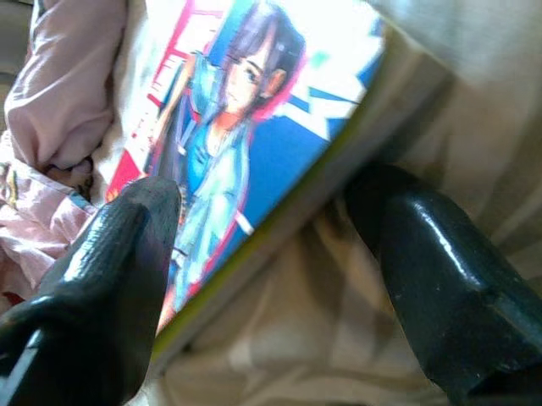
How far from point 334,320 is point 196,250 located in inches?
1.86

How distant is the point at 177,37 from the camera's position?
0.171 metres

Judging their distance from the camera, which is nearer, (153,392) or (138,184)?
(138,184)

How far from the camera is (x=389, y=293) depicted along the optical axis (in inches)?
3.10

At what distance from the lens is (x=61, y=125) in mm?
289

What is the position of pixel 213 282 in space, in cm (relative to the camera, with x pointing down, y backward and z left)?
(2.4, -9.7, 1.6)

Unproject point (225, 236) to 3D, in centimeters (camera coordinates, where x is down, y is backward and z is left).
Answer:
(1.1, -9.4, 1.2)

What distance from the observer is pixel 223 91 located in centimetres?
11.7

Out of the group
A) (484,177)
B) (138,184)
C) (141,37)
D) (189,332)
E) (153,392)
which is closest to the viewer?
(484,177)

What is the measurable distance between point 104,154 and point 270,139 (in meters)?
0.245

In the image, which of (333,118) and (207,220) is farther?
(207,220)

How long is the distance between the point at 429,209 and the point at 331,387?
58 millimetres

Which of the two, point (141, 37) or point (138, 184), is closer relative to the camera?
point (138, 184)

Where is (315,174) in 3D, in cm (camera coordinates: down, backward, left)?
(-0.5, -7.5, -1.0)

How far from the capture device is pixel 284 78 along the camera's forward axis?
86mm

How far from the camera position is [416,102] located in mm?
69

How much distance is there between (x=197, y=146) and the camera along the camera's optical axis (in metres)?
0.127

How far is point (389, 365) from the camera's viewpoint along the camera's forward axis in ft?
0.266

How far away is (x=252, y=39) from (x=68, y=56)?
0.811ft

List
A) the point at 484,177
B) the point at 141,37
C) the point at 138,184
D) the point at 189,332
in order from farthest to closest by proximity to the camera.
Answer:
the point at 141,37 → the point at 189,332 → the point at 138,184 → the point at 484,177

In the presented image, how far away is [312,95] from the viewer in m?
0.075

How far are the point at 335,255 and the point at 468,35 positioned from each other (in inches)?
2.18

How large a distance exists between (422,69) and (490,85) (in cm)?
1.3
